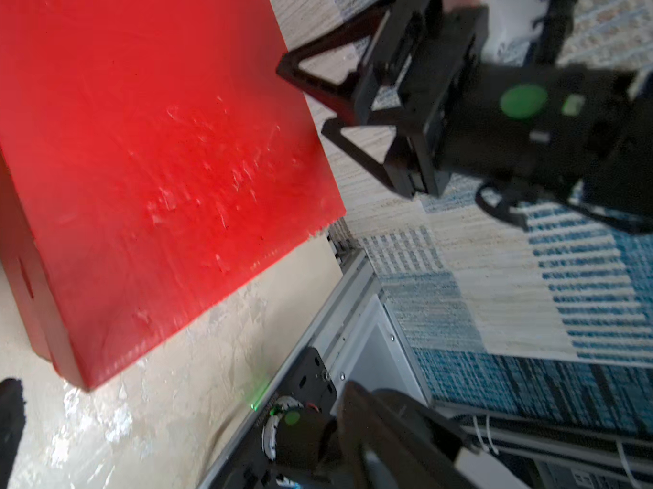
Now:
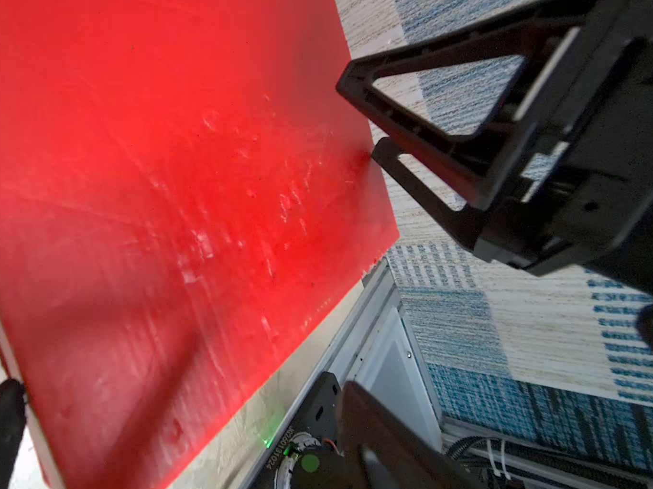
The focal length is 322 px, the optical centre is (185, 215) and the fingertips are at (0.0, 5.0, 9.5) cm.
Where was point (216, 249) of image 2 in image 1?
[178, 203]
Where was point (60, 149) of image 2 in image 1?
[67, 129]
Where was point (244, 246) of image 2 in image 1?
[202, 203]
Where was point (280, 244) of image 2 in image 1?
[232, 206]
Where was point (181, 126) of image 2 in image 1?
[152, 116]
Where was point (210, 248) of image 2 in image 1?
[173, 201]
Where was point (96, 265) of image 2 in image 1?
[89, 201]
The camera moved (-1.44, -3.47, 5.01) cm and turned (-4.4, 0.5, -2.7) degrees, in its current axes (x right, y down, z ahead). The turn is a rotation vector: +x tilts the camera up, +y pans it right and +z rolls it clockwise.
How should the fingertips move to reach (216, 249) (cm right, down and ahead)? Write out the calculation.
Same point in image 1: (178, 203)
Lens distortion: small
Corrected for the turn = (178, 203) rotated by (4.4, -0.5, 2.7) degrees = (176, 178)
Disparity in y = 178 - 249 = -71 px
Pixels from centre = 178 - 215 = -37 px
Depth = (focal length * move down - pixels from centre * move ahead) / disparity = (322 * (-3.47) - (-37) * 5.01) / (-71) = (-1117.34 - (-185.37)) / (-71) = -931.97 / (-71) = 13.1 cm
Right of the camera = (x - centre x) * depth / focal length = (216 - 185) * 13.1 / 322 = 1.3 cm
Down from the camera = (y - centre y) * depth / focal length = (249 - 215) * 13.1 / 322 = 1.4 cm
Offset = (right, down, depth) - fingertips = (1.3, 1.4, 13.1) - (0.0, 5.0, 9.5) = (1.3, -3.6, 3.6) cm
Between the fingers? no
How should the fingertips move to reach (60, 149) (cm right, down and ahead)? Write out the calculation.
Same point in image 1: (67, 129)
Lens distortion: small, but non-square pixels can throw off triangulation
Depth by eye ~ 9.7 cm
Right of the camera = (x - centre x) * depth / focal length = (60 - 185) * 9.7 / 322 = -3.8 cm
Down from the camera = (y - centre y) * depth / focal length = (149 - 215) * 9.7 / 322 = -2.0 cm
Offset = (right, down, depth) - fingertips = (-3.8, -2.0, 9.7) - (0.0, 5.0, 9.5) = (-3.8, -7.0, 0.2) cm
Between the fingers? no
